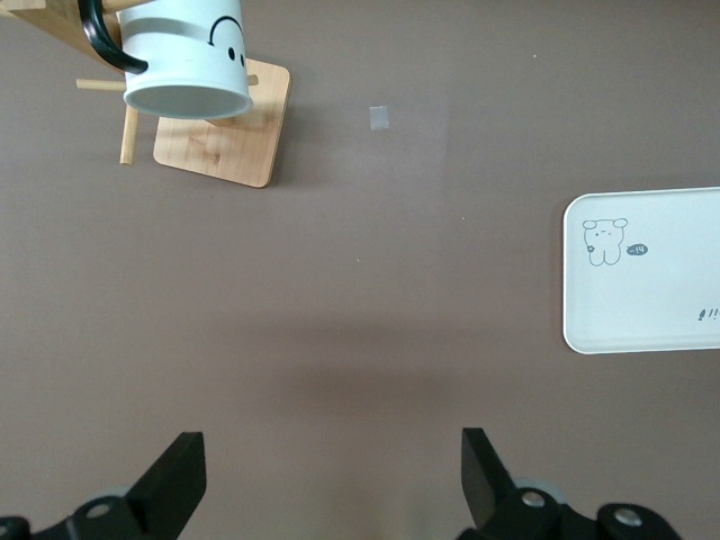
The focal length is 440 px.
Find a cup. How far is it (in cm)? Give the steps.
Location: (181, 55)
Endpoints: (104, 59), (245, 59)
Apparent span = 245 - 104 = 141 px
Actual span ≈ 9.8 cm
Distance = focal length * actual span / apparent span = 440 * 9.8 / 141 = 30.6 cm
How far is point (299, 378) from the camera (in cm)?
62.7
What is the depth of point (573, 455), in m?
0.627
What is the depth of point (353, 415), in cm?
63.1
